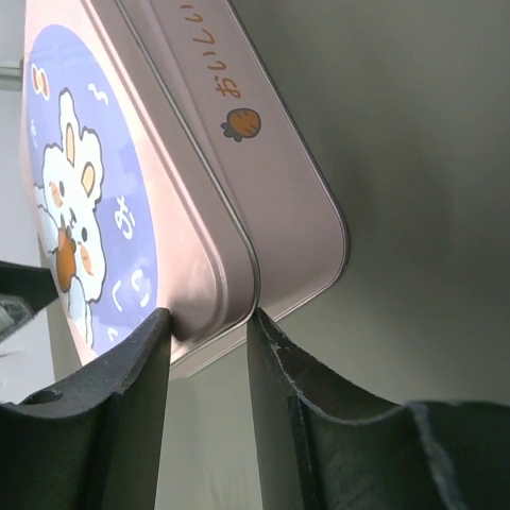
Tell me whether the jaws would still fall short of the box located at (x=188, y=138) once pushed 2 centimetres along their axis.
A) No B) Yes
B
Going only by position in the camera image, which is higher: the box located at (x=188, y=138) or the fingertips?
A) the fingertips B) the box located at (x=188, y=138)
B
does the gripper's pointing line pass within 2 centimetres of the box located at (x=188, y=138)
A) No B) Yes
A
